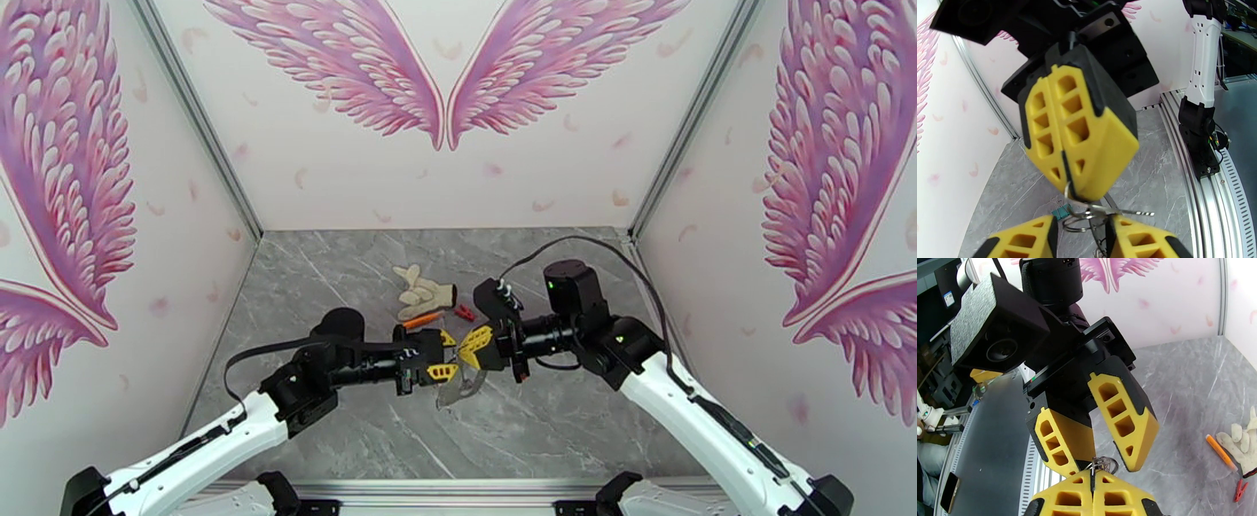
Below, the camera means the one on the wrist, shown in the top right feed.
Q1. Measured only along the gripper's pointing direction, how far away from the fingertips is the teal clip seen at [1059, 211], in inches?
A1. Approximately 8.8 inches.

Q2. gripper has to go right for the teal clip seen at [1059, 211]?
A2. No.

